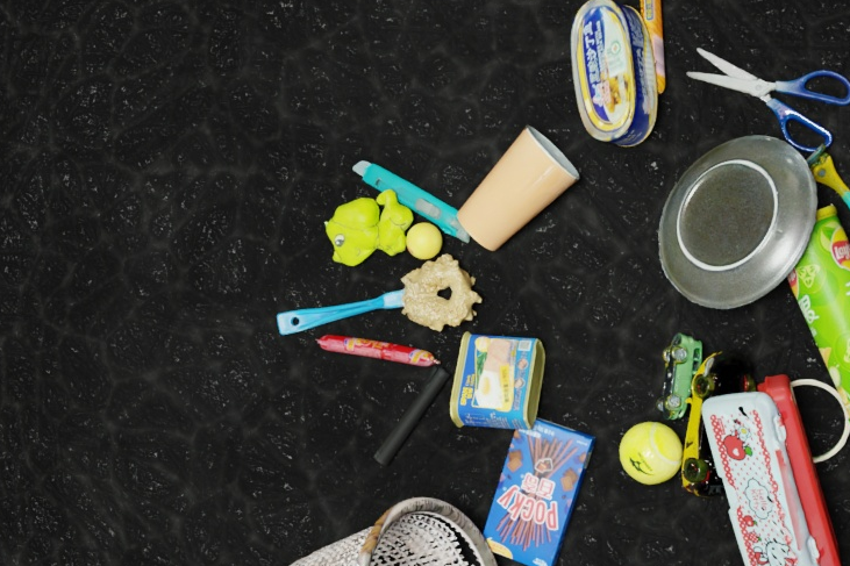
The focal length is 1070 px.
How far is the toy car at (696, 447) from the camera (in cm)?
109.1
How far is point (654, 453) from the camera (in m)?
1.078
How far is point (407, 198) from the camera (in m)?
1.197
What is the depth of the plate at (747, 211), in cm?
105.8
